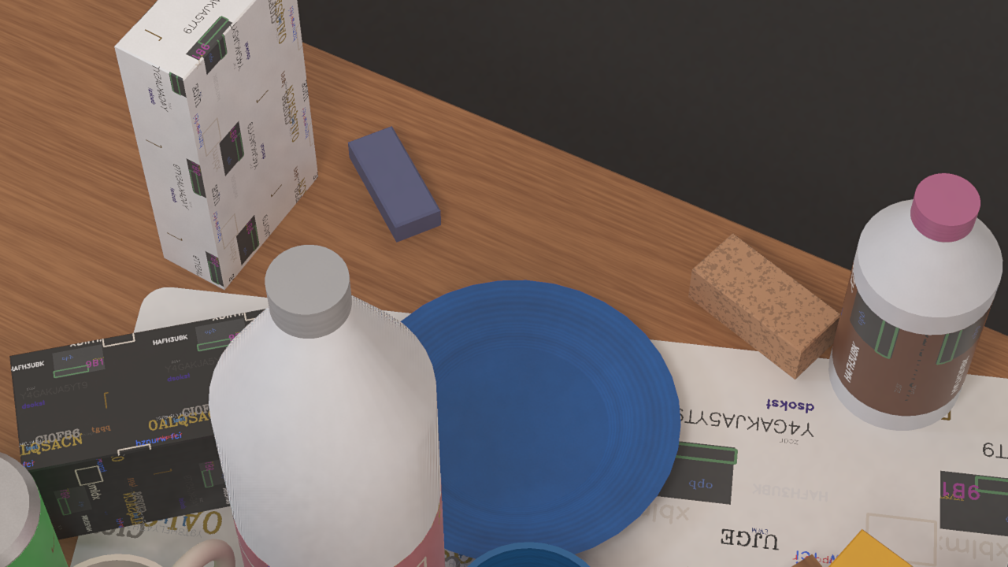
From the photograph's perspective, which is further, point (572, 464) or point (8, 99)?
point (8, 99)

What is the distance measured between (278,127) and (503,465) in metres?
0.211

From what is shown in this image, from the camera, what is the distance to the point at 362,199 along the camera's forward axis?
1.144 meters

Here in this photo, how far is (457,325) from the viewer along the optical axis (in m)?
1.083

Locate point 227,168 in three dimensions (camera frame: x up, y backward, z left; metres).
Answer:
(0.058, -1.046, 0.140)

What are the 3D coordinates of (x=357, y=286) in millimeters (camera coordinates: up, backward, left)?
(-1, -1111, 78)

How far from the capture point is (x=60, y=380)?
99.4cm

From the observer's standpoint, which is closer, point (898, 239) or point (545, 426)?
point (898, 239)

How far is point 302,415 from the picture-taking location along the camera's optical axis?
2.501ft

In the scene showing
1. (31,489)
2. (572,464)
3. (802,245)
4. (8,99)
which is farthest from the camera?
(802,245)

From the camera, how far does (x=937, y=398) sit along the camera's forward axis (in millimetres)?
1040

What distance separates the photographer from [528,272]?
3.664ft

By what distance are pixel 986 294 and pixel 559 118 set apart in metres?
0.725

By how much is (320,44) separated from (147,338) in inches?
30.64

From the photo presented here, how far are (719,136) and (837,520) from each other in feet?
1.958

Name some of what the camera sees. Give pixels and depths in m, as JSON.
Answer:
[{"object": "box", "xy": [219, 125], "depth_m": 1.017}]

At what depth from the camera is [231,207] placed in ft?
3.512

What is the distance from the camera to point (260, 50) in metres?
1.019
